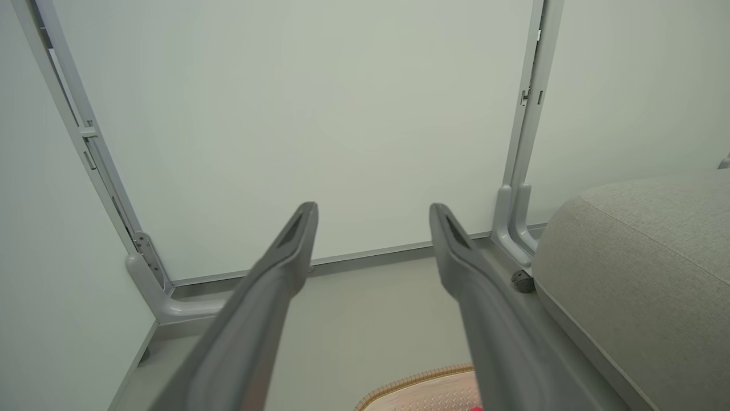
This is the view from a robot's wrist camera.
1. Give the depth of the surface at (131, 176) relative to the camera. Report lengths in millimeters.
589mm
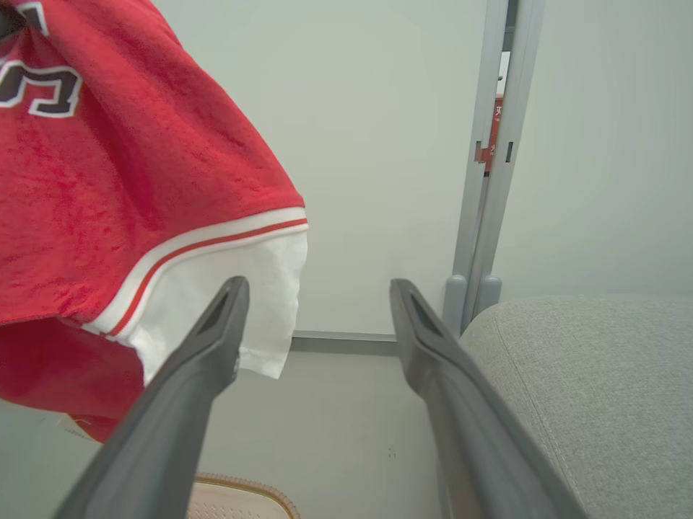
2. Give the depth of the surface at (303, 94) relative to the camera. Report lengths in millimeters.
614mm
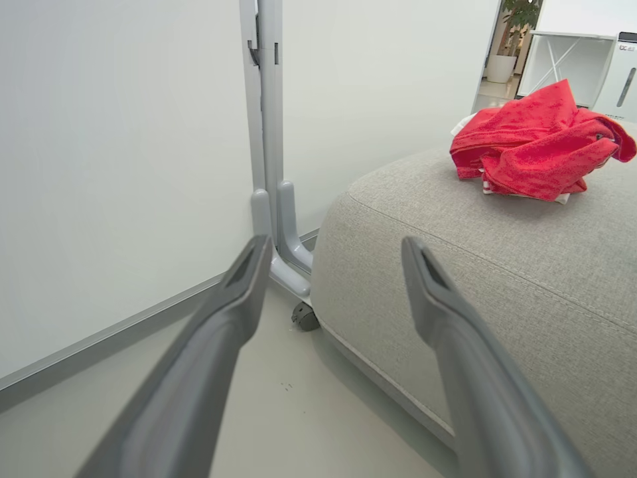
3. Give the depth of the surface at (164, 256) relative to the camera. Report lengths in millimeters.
567mm
